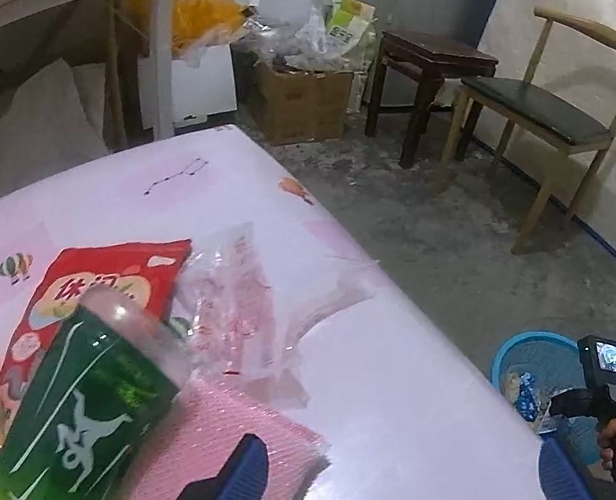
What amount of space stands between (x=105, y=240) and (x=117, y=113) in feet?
3.800

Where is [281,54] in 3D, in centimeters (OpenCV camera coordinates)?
(-12.6, -70.4, 138.2)

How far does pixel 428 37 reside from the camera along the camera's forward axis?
130.7 cm

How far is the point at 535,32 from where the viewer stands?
1.275 metres

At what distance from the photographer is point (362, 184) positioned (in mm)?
1312

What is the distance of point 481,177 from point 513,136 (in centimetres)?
24.6

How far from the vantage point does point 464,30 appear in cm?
159.8

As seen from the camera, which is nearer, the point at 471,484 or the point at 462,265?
the point at 471,484

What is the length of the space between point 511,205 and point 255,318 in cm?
127.1

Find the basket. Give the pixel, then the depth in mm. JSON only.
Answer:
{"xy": [527, 347], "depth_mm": 628}

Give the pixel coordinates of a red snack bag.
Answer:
(105, 286)

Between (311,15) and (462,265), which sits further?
(311,15)

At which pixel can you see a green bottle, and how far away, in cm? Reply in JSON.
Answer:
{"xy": [79, 422], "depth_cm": 14.2}

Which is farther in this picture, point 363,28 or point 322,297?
point 363,28

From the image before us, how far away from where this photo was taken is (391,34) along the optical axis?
1277mm

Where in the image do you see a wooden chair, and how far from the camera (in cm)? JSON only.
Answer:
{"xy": [542, 109], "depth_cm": 96.5}

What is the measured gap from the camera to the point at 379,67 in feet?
4.587

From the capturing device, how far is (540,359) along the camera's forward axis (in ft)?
2.104

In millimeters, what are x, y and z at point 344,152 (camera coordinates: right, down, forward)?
(118, -350, 1465)

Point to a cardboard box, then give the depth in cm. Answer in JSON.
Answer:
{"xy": [302, 96], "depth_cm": 138.8}

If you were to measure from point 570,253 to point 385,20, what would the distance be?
115.3 centimetres

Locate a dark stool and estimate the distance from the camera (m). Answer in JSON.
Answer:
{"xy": [433, 62], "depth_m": 1.142}

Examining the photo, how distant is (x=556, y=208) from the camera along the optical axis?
133.4 centimetres
